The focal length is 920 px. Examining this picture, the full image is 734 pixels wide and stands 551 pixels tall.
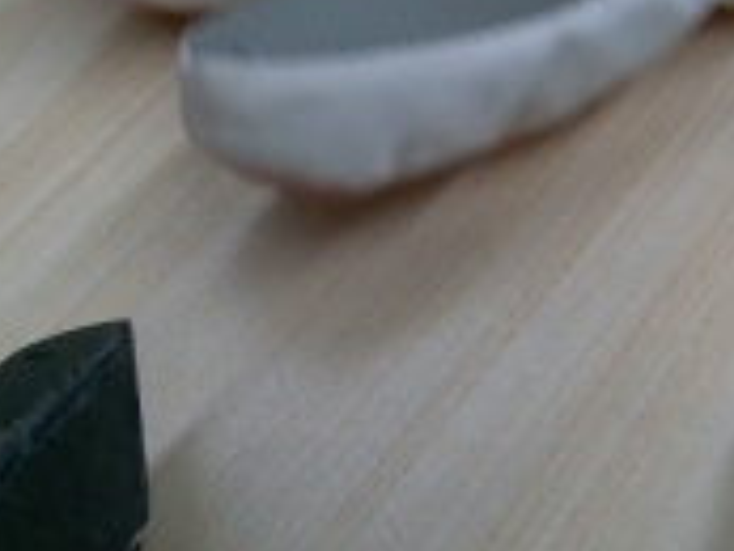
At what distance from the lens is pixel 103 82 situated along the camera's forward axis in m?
0.14

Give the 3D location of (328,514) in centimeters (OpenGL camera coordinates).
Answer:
(-0.4, -2.7, -10.1)

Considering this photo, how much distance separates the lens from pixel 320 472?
103 millimetres

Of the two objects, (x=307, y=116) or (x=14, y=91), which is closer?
(x=307, y=116)

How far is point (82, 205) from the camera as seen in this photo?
0.407 feet

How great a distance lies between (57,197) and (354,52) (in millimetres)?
48

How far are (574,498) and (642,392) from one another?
16 millimetres

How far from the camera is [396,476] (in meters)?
0.10

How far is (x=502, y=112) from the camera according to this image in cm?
11.0

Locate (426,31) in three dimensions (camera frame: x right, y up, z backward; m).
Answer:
(0.007, 0.027, -0.104)

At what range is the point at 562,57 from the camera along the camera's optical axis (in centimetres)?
10.9

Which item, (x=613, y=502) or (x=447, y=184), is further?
(x=447, y=184)

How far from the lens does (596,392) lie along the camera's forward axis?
0.11 metres

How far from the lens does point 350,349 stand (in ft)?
0.36

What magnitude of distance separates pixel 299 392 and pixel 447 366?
0.02m

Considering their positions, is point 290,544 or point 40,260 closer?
point 290,544

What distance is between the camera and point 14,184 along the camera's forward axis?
0.13m

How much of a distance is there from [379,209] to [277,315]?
2.0 cm

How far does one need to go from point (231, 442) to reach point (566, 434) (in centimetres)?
3.9

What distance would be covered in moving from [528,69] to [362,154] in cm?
2.2

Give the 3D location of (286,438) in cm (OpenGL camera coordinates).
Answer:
(-0.9, -1.9, -10.6)
